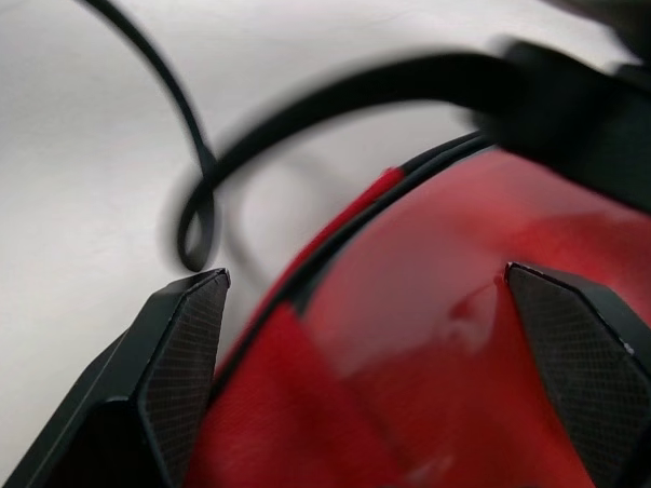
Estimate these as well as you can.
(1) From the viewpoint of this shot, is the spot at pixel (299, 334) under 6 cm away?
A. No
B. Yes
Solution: A.
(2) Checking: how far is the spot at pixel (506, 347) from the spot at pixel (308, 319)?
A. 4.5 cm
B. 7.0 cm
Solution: A.
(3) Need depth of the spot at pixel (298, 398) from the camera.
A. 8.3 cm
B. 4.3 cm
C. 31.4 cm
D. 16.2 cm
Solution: A.
